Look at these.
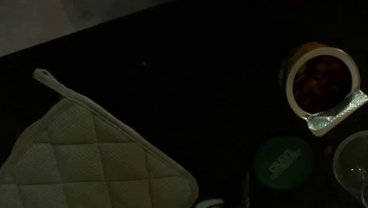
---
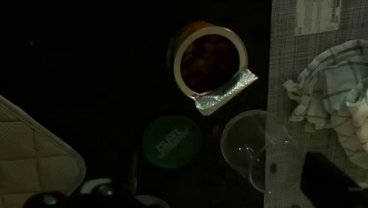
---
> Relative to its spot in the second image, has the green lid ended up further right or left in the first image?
right
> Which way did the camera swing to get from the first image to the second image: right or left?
right
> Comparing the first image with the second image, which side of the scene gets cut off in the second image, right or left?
left
